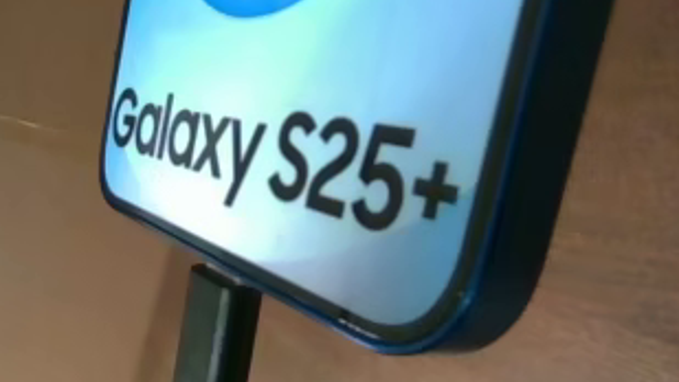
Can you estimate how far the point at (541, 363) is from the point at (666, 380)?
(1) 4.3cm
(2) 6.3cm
(2)
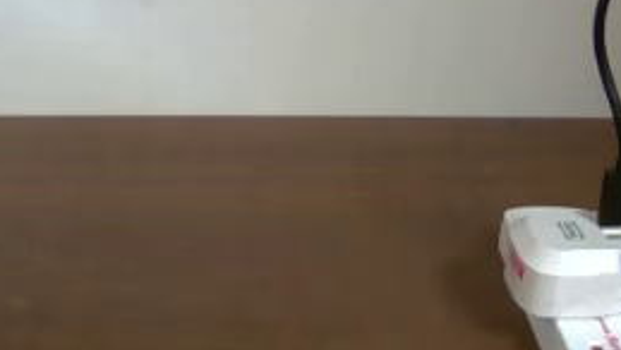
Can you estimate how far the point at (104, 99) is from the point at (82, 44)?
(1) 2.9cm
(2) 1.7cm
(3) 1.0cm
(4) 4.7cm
(4)
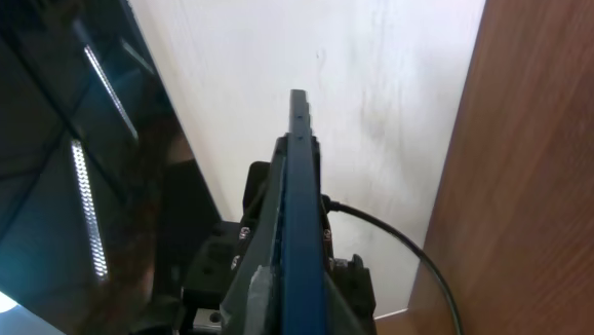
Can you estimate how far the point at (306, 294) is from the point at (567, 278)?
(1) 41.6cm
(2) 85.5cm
(1)
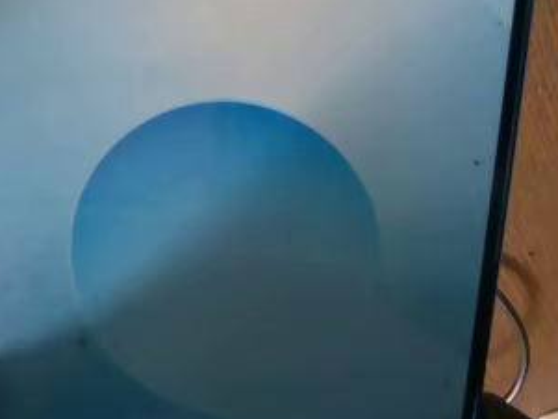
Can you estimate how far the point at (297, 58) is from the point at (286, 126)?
0.9cm
